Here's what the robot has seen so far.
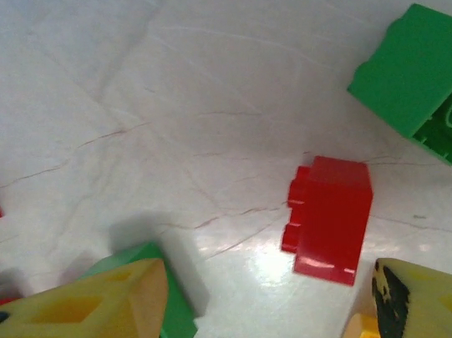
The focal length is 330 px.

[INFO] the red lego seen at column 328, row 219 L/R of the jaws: right
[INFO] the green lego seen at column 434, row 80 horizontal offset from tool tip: right: 4.2 cm
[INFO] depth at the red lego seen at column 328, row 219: 9.8 cm
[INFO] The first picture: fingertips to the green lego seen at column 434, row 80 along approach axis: 1.6 cm
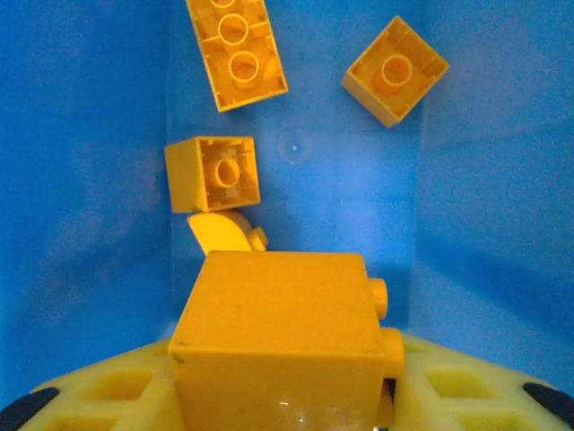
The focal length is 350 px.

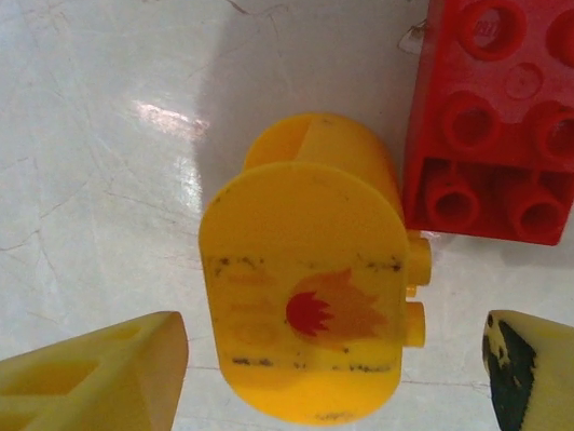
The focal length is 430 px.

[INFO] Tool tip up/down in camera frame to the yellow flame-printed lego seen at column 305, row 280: up
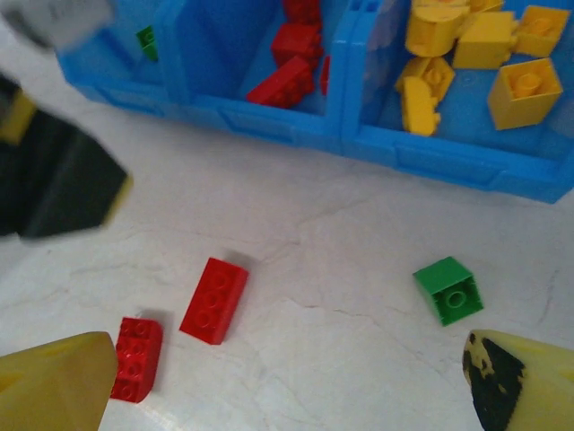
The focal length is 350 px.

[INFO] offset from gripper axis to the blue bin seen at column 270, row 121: left: 1.3 cm and up: 1.5 cm
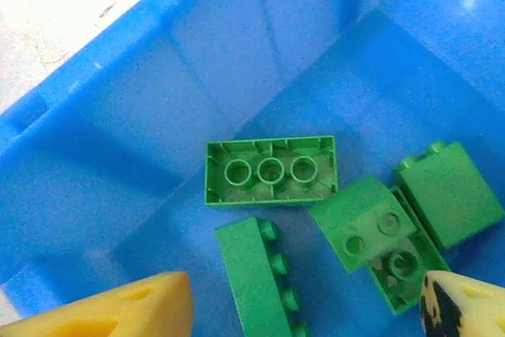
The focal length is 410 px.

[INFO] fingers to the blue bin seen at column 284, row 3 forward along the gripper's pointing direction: 10.8 cm
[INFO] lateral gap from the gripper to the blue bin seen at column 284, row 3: left: 0.8 cm
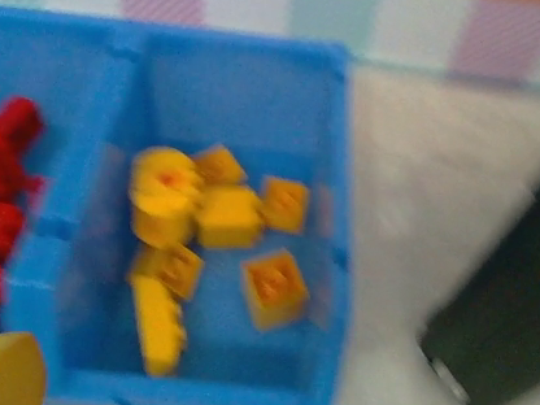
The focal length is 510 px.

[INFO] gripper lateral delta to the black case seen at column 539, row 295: right: 10.6 cm
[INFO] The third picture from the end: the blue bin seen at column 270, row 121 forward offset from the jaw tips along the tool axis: 22.7 cm
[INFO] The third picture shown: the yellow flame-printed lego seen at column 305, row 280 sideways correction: left: 0.5 cm
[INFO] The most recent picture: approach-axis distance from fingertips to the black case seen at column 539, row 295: 10.2 cm
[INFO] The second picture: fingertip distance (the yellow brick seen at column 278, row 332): 2.8 cm
